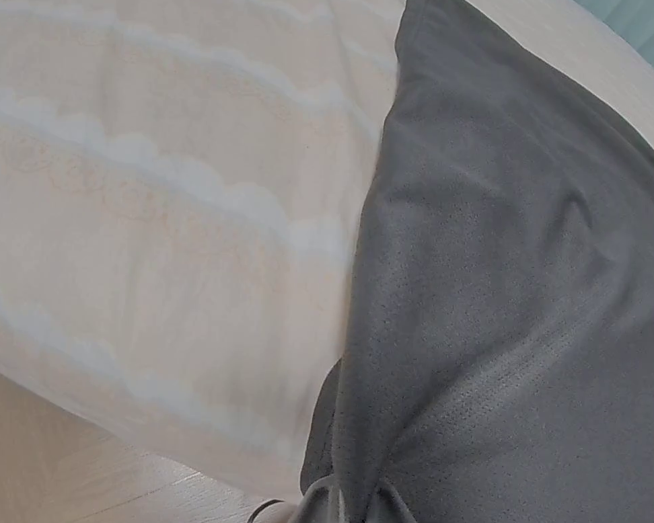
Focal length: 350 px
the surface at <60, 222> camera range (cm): 11.1
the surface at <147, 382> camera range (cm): 10.7
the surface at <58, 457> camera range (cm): 37.4
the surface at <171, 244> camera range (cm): 11.8
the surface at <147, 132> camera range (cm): 13.3
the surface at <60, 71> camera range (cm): 13.8
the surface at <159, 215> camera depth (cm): 12.1
